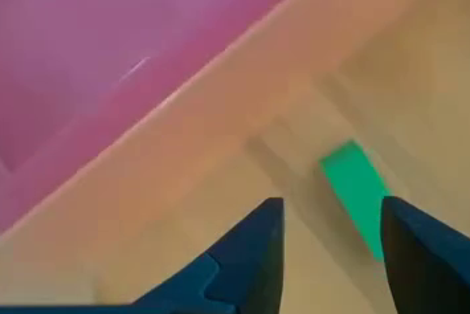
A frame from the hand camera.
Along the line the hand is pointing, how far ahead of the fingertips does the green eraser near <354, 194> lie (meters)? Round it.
I'd say 0.07 m.

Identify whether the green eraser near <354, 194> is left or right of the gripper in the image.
Right, as far as I can tell.

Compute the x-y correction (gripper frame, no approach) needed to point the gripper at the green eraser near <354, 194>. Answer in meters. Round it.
Move the gripper 0.01 m right and 0.03 m down.

